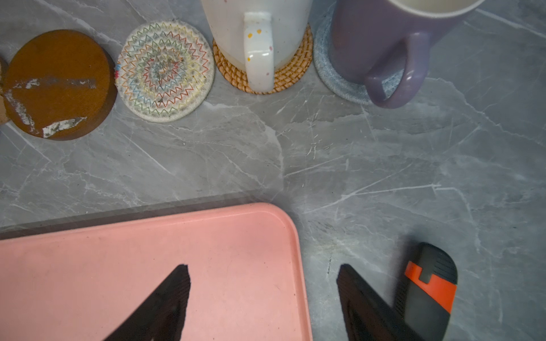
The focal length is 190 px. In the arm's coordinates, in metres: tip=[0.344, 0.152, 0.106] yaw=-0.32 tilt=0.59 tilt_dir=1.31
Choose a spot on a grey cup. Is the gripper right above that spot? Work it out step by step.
Grey cup: at (384, 32)
Where the gripper would land: (268, 233)
Error right in the picture: about 0.079 m
Error up in the picture: about 0.136 m
Picture right, in the arm's axes = (cos(yaw), sin(yaw)) = (cos(-0.32), sin(-0.32)) = (0.949, -0.315)
Picture up, in the arm's axes = (-sin(yaw), cos(yaw)) = (0.315, 0.949)
Move = error right * picture right + error up * picture up = 0.079 * (0.949, -0.315) + 0.136 * (0.315, 0.949) = (0.118, 0.104) m
Goal = tip + move = (0.344, 0.152) + (0.118, 0.104) = (0.462, 0.256) m
Length of the move = sqrt(0.118^2 + 0.104^2) = 0.157 m
Lined up (within 0.02 m)? 0.157 >= 0.02, so no
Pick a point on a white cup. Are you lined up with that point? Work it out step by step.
White cup: at (258, 29)
Where the gripper would land: (268, 233)
Error right in the picture: about -0.003 m
Error up in the picture: about 0.123 m
Picture right, in the arm's axes = (cos(yaw), sin(yaw)) = (cos(-0.32), sin(-0.32)) = (0.949, -0.315)
Picture up, in the arm's axes = (-sin(yaw), cos(yaw)) = (0.315, 0.949)
Move = error right * picture right + error up * picture up = -0.003 * (0.949, -0.315) + 0.123 * (0.315, 0.949) = (0.036, 0.118) m
Goal = tip + move = (0.344, 0.152) + (0.036, 0.118) = (0.380, 0.270) m
Length of the move = sqrt(0.036^2 + 0.118^2) = 0.123 m
Lined up (within 0.02 m)? 0.123 >= 0.02, so no
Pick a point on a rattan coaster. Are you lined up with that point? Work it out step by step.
Rattan coaster: at (289, 75)
Where the gripper would land: (268, 233)
Error right in the picture: about 0.021 m
Error up in the picture: about 0.149 m
Picture right, in the arm's axes = (cos(yaw), sin(yaw)) = (cos(-0.32), sin(-0.32)) = (0.949, -0.315)
Picture up, in the arm's axes = (-sin(yaw), cos(yaw)) = (0.315, 0.949)
Move = error right * picture right + error up * picture up = 0.021 * (0.949, -0.315) + 0.149 * (0.315, 0.949) = (0.067, 0.135) m
Goal = tip + move = (0.344, 0.152) + (0.067, 0.135) = (0.411, 0.287) m
Length of the move = sqrt(0.067^2 + 0.135^2) = 0.151 m
Lined up (within 0.02 m)? 0.151 >= 0.02, so no
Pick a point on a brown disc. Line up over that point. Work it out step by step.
Brown disc: at (59, 87)
Where the gripper would land: (268, 233)
Error right in the picture: about -0.210 m
Error up in the picture: about 0.136 m
Picture right, in the arm's axes = (cos(yaw), sin(yaw)) = (cos(-0.32), sin(-0.32)) = (0.949, -0.315)
Picture up, in the arm's axes = (-sin(yaw), cos(yaw)) = (0.315, 0.949)
Move = error right * picture right + error up * picture up = -0.210 * (0.949, -0.315) + 0.136 * (0.315, 0.949) = (-0.156, 0.195) m
Goal = tip + move = (0.344, 0.152) + (-0.156, 0.195) = (0.188, 0.347) m
Length of the move = sqrt((-0.156)^2 + 0.195^2) = 0.250 m
Lined up before moving (within 0.02 m)? 0.250 >= 0.02, so no
